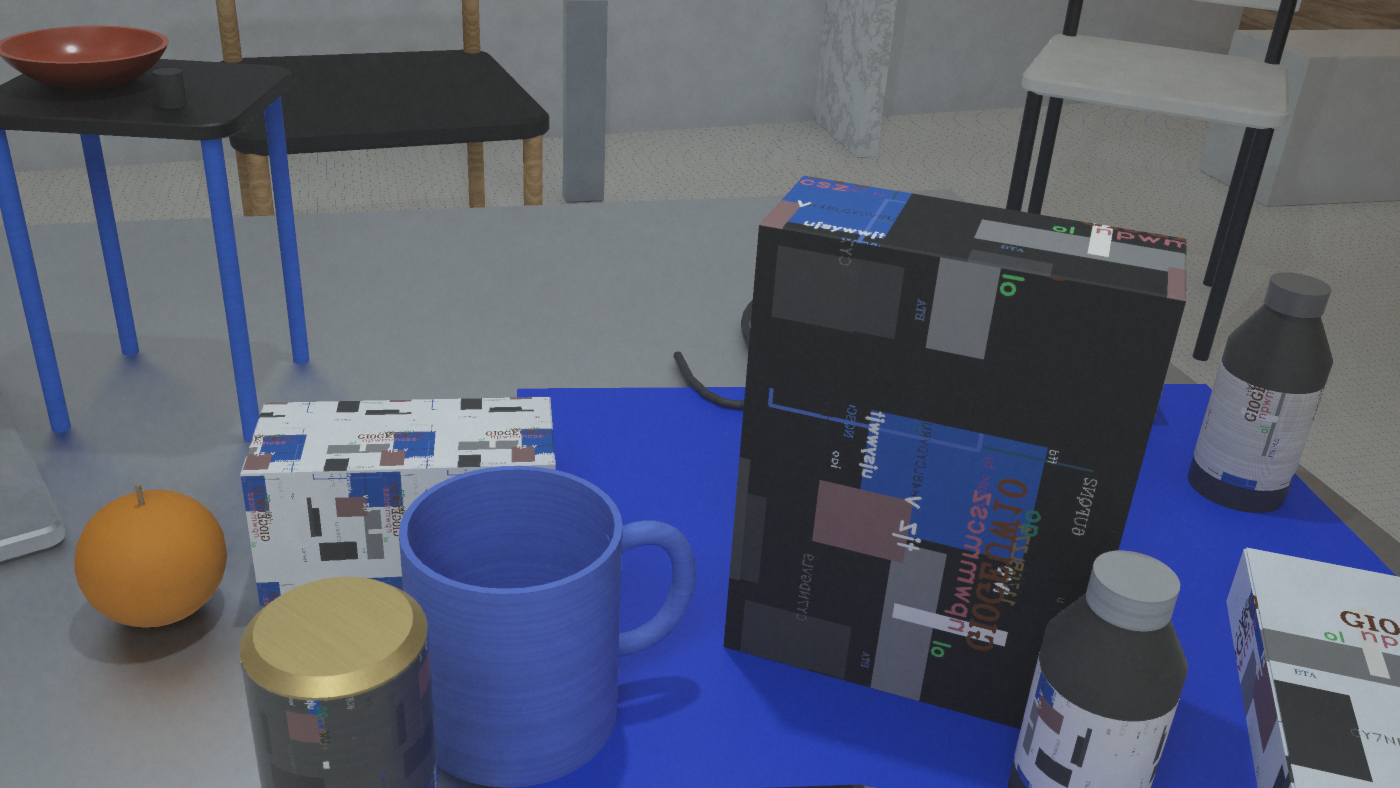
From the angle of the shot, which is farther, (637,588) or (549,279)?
(549,279)

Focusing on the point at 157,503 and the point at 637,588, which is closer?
the point at 157,503

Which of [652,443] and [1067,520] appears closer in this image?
[1067,520]

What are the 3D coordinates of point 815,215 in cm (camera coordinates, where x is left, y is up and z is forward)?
(-4.4, 6.8, 46.9)

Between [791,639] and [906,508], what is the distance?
91 millimetres

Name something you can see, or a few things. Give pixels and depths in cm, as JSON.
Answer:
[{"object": "box", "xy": [367, 477], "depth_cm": 54.1}]

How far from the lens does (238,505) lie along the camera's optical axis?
25.05 inches

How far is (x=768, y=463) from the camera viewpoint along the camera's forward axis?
0.506 metres

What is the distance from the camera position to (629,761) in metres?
0.495

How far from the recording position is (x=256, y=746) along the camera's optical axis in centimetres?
36.0

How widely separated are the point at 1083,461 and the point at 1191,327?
206.7cm

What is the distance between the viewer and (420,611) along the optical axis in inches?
14.51

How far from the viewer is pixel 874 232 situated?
457 millimetres

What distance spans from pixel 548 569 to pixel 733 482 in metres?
0.176

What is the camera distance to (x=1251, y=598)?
56.4cm

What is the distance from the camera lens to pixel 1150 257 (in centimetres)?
45.1

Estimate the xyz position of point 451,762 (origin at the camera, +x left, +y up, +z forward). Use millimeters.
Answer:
(97, -145, 480)

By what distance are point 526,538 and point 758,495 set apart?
0.330 ft
